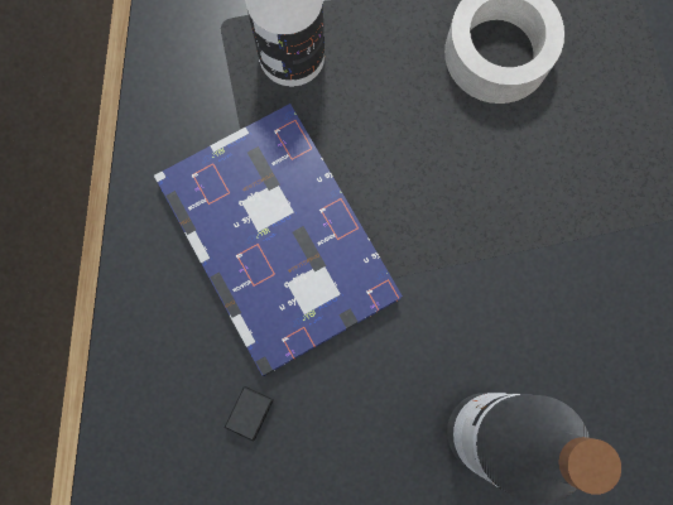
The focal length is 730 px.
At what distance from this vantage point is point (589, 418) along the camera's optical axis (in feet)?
2.30

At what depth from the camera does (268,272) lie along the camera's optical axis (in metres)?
0.70

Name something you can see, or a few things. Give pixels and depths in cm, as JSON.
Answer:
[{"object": "book", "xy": [277, 239], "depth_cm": 71.1}, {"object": "bottle", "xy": [530, 447], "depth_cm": 47.2}]

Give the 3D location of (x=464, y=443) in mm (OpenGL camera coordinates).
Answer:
(107, -160, -606)

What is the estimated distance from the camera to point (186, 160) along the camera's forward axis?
0.72 metres

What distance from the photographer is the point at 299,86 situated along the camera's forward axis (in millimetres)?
763

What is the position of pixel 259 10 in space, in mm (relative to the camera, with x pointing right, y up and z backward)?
(-66, 208, -630)

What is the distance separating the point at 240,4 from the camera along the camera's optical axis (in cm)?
78.0

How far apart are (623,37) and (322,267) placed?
40.5 cm

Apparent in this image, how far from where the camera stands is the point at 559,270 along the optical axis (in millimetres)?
728

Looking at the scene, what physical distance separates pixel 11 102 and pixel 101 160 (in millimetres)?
357

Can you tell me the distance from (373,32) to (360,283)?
27.3 cm

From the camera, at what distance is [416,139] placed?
2.468 ft

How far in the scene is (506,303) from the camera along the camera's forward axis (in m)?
0.72

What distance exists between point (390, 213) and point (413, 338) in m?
0.13

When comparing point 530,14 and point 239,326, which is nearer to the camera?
point 239,326
